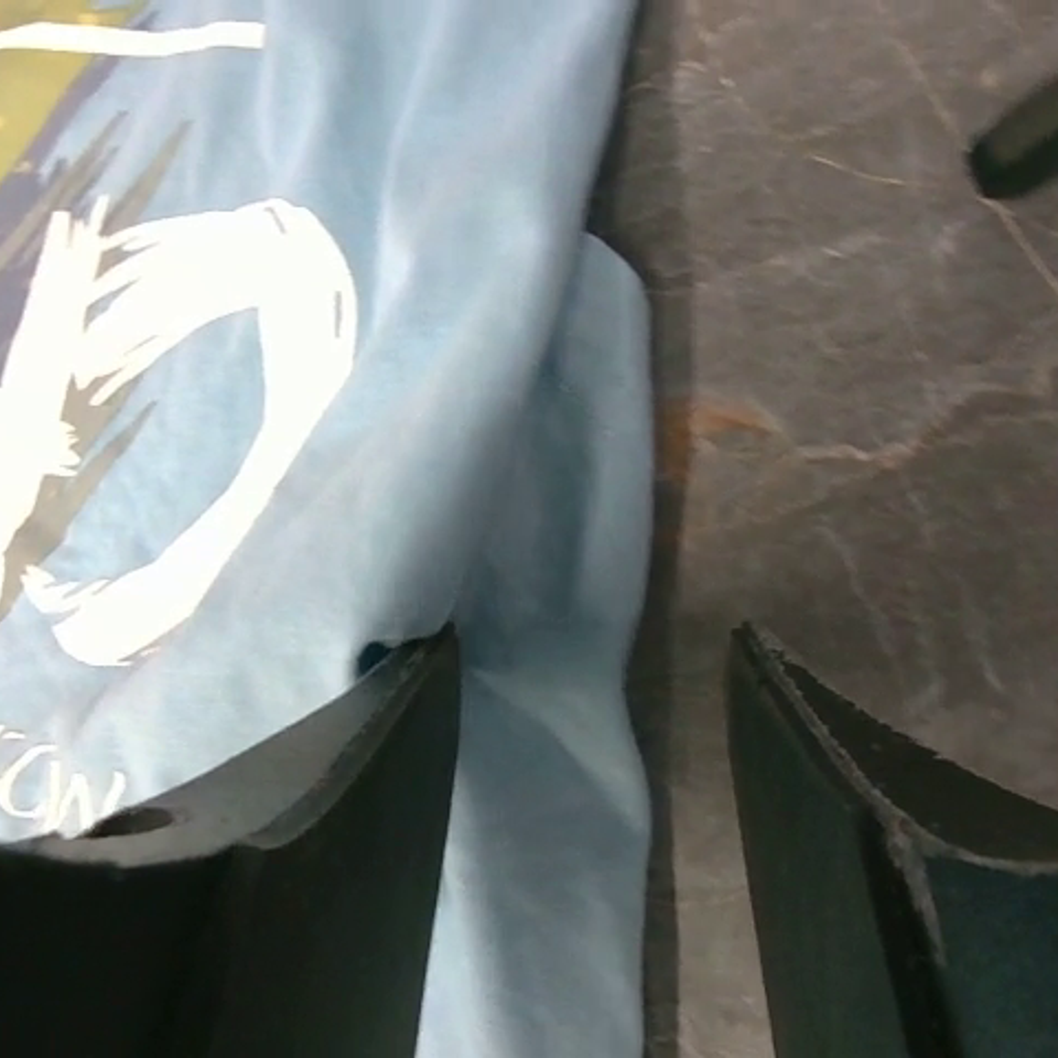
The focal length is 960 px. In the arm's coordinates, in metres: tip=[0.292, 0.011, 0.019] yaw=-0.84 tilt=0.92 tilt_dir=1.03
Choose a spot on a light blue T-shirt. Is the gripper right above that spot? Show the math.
Light blue T-shirt: at (162, 395)
Going straight down, the gripper lands at: (601, 636)
Error right in the picture: about -0.097 m
Error up in the picture: about 0.044 m
Picture right, in the arm's axes = (cos(yaw), sin(yaw)) = (cos(-0.84), sin(-0.84)) = (0.667, -0.745)
Picture up, in the arm's axes = (-sin(yaw), cos(yaw)) = (0.745, 0.667)
Move = error right * picture right + error up * picture up = -0.097 * (0.667, -0.745) + 0.044 * (0.745, 0.667) = (-0.032, 0.102) m
New position = tip + move = (0.292, 0.011) + (-0.032, 0.102) = (0.260, 0.113) m
Length of the move = sqrt((-0.032)^2 + 0.102^2) = 0.107 m
Lined up (within 0.02 m)? 0.107 >= 0.02, so no
